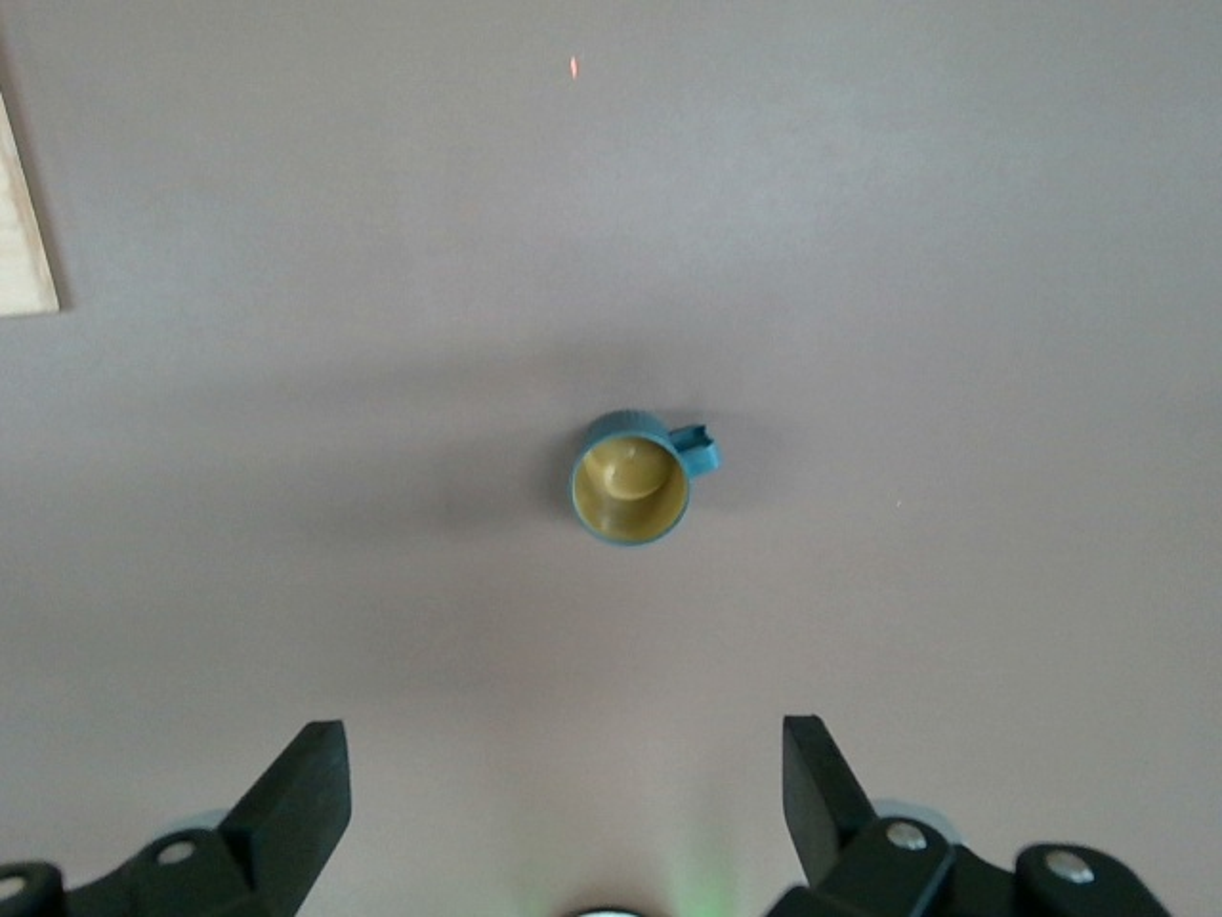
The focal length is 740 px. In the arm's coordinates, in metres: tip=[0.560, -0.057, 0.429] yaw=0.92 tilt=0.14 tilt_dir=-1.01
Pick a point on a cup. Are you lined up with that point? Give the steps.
Cup: at (634, 469)
Where the gripper would land: (622, 403)
Error right in the picture ≈ 0.009 m
Error up in the picture ≈ -0.052 m
Picture right, in the arm's axes = (cos(yaw), sin(yaw)) = (cos(0.92), sin(0.92)) = (0.606, 0.796)
Picture up, in the arm's axes = (-sin(yaw), cos(yaw)) = (-0.796, 0.606)
Move = error right × picture right + error up × picture up = 0.009 × (0.606, 0.796) + (-0.052) × (-0.796, 0.606) = (0.047, -0.024) m
New position = tip + move = (0.560, -0.057) + (0.047, -0.024) = (0.607, -0.081) m
Length of the move = √(0.047² + (-0.024)²) = 0.053 m
Lined up (within 0.02 m)? 0.053 ≥ 0.02, so no
